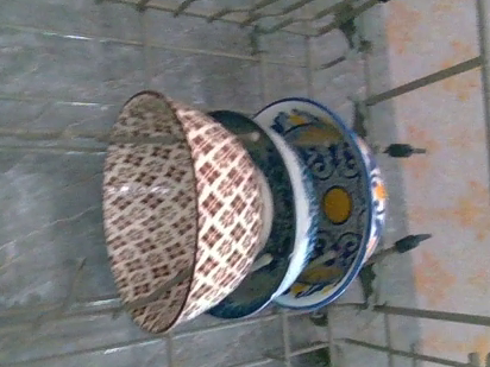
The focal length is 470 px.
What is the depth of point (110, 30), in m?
0.316
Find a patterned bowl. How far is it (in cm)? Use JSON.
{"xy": [181, 178], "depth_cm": 27.5}
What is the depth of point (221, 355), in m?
0.345
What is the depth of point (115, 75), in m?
0.317
